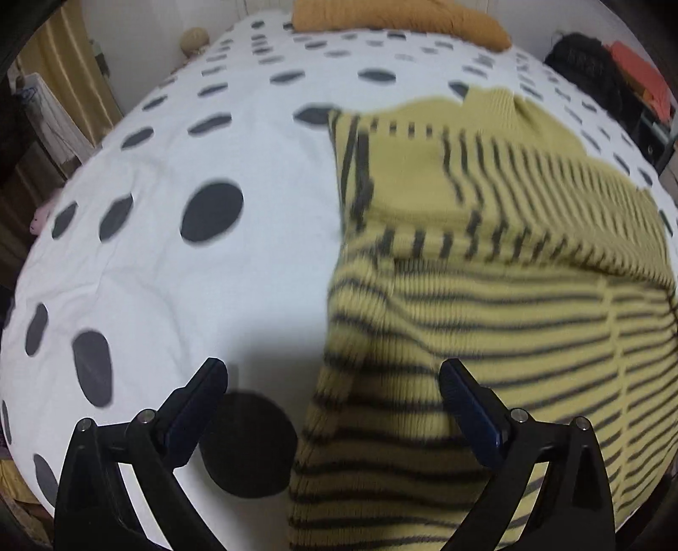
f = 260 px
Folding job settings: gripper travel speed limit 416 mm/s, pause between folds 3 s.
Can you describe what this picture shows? A two-fingered gripper is held over a bed where a partly folded striped garment lies on a spotted cover, with a pillow at the far end.
Next: the spot at pixel (493, 108) or the spotted bedcover at pixel (169, 271), which is closer to the camera? spotted bedcover
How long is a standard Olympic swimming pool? 50 metres
The striped sweater at pixel (487, 321) is less than 10 cm from camera, true? (yes/no) No.
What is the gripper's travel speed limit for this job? 416 mm/s
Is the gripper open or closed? The gripper is open.
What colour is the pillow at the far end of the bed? The pillow is orange.
